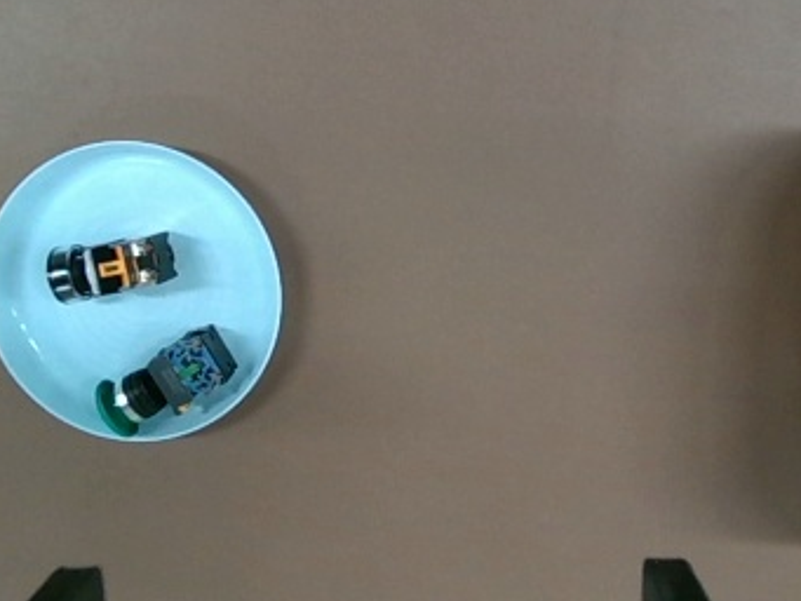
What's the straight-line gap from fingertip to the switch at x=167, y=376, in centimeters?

approximately 40.8 centimeters

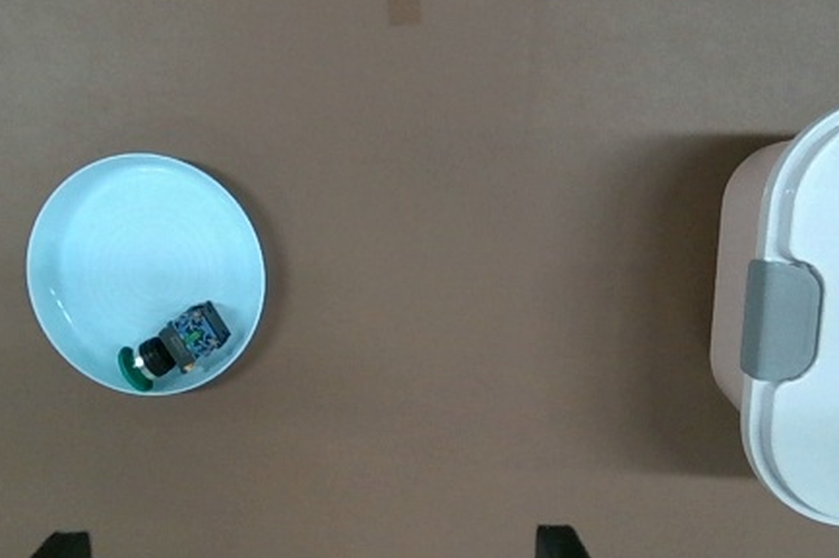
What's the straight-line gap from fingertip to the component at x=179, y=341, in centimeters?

approximately 41.4 centimeters

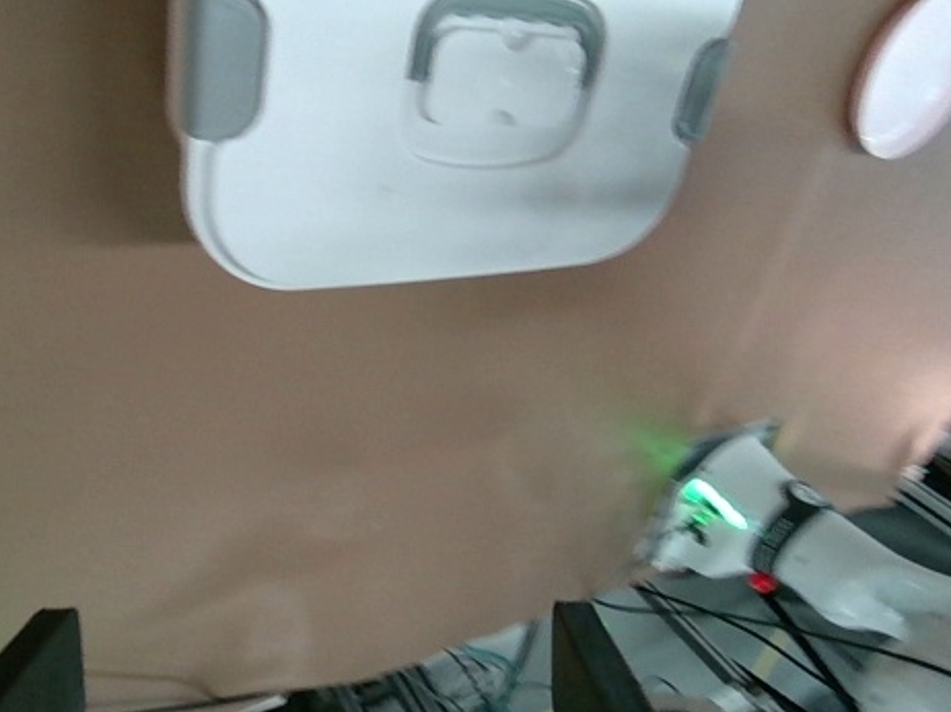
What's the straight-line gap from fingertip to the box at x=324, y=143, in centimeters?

approximately 27.5 centimeters

